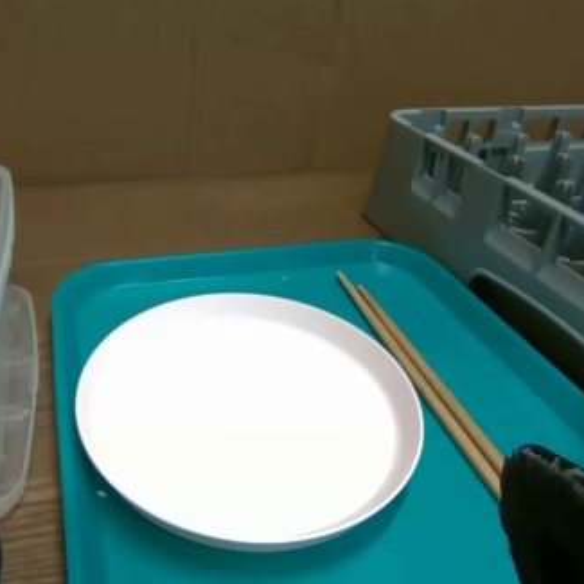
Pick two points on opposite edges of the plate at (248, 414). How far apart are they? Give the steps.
True size ~ 18.3 cm
Edge pixels: (76, 422), (423, 422)
Size in the image = 423 - 76 = 347 px
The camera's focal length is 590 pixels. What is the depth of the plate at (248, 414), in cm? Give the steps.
Distance from the camera = focal length * true size / size in the image = 590 * 18.3 / 347 = 31.1 cm
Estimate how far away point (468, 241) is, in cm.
45.1
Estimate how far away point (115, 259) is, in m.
0.479
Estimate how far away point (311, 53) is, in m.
0.601
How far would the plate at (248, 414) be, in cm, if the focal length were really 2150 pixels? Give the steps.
Distance from the camera = focal length * true size / size in the image = 2150 * 18.3 / 347 = 113.4 cm
